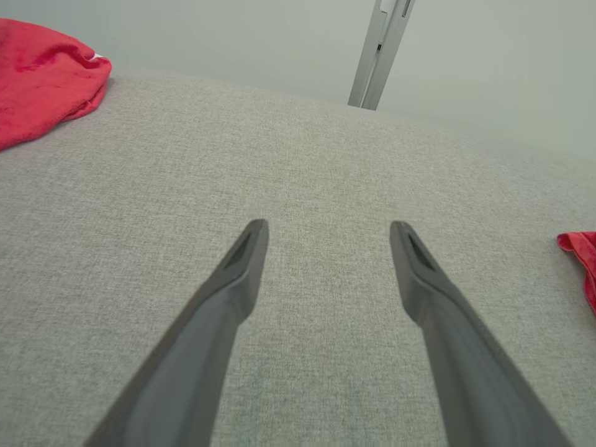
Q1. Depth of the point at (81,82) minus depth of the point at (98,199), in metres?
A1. Seen from the camera, the point at (81,82) lies further off than the point at (98,199) by about 0.077 meters.

